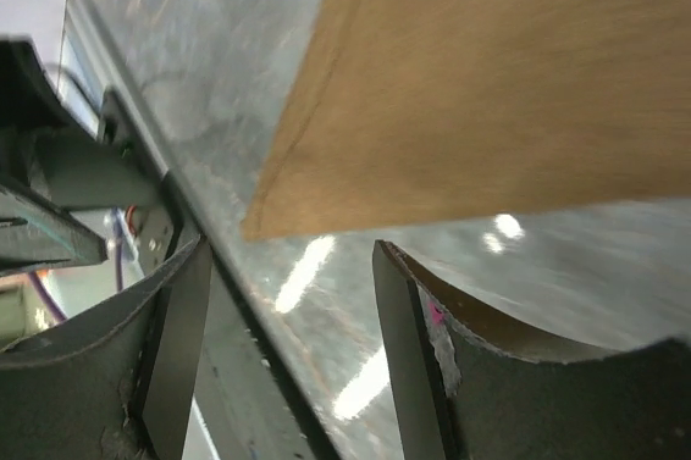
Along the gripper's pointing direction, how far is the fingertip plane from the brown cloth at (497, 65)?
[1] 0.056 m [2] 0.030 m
[1] 0.056 m
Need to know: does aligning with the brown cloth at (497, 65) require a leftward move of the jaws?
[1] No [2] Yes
[1] No
